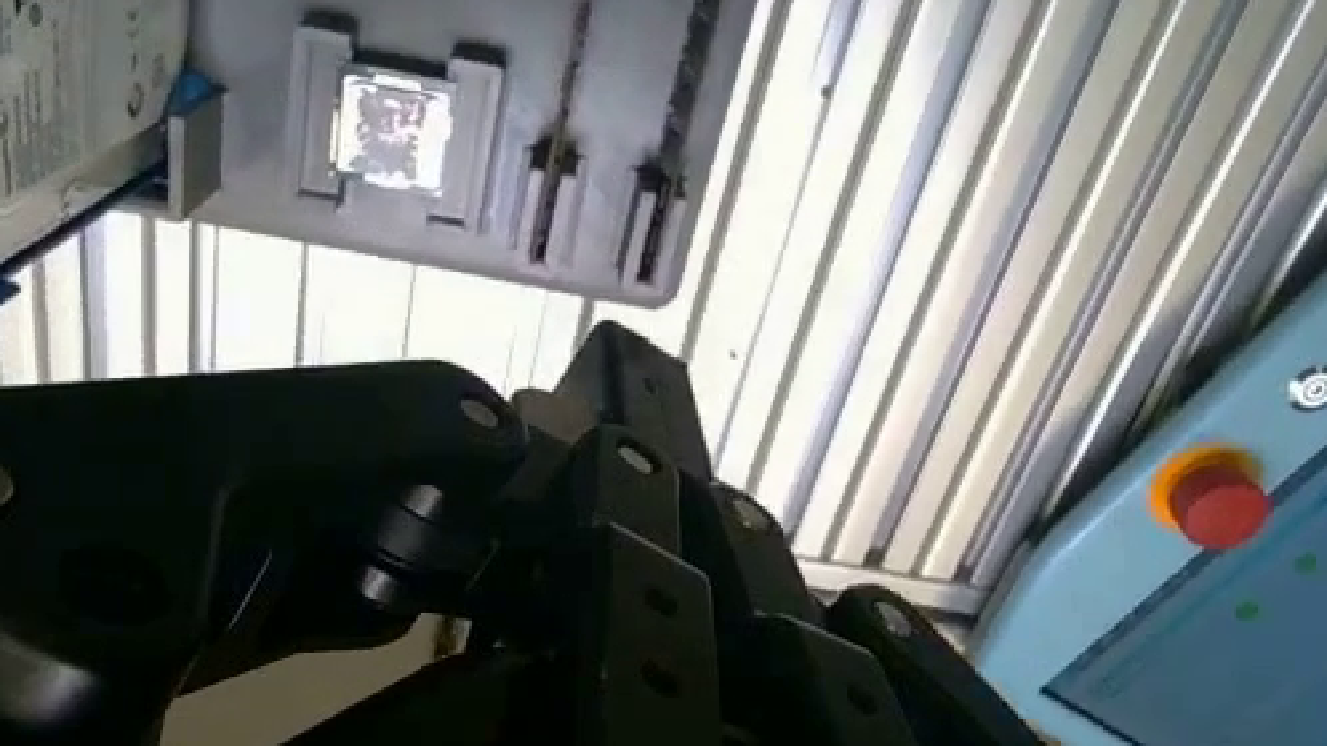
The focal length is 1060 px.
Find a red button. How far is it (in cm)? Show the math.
Position in the image: (1221, 507)
Edges: (1200, 467), (1240, 545)
Size in the image = √((1240 - 1200)² + (545 - 467)²) = 88 px
Real size ≈ 3.1 cm
Depth = focal length · real size / size in the image = 1060 · 3.1 / 88 = 37.3 cm
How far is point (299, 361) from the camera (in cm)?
39.7
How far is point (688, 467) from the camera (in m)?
0.123
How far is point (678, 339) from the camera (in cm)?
38.8
